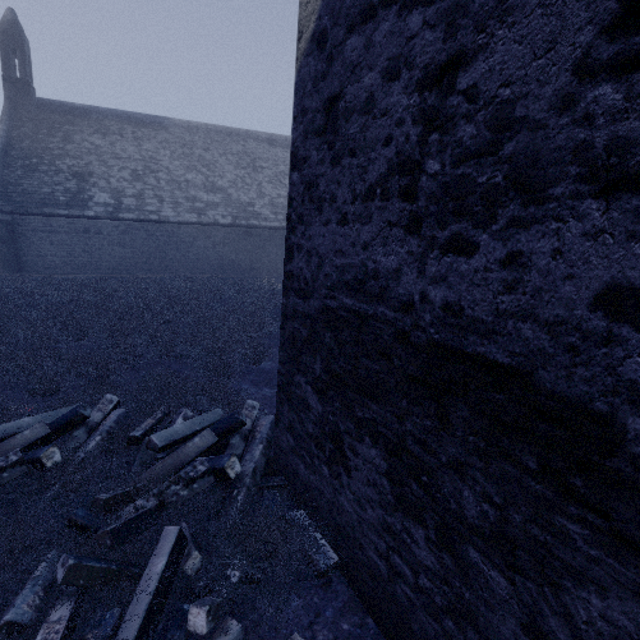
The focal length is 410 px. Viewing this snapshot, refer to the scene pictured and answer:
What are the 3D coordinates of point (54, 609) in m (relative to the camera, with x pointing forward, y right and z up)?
(2.56, -1.82, -1.99)

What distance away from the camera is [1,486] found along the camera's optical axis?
389 cm

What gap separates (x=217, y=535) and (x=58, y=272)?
2048 cm

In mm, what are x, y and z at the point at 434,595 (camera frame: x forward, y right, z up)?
(2579, 719, -1754)

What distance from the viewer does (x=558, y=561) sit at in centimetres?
187

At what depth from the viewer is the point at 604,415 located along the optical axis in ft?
5.55

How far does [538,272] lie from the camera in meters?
1.90

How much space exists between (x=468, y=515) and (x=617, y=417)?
103 cm

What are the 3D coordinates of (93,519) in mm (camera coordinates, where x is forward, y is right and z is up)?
(3310, -1968, -1732)

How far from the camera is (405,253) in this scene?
8.77 feet

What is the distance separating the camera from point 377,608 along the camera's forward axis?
10.3ft

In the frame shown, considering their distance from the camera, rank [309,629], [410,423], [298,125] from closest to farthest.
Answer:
[410,423], [309,629], [298,125]

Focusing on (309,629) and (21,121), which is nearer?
(309,629)

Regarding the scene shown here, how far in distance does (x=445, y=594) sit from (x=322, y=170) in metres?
3.28

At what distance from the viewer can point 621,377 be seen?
5.37ft

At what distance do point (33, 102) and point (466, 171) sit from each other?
28521 mm

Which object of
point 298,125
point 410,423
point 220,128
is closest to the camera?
point 410,423

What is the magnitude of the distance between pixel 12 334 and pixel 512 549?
10470mm

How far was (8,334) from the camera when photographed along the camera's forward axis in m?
8.10

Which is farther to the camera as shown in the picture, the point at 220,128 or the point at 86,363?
the point at 220,128

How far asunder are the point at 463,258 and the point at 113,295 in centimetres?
1379

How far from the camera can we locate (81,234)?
64.5 ft
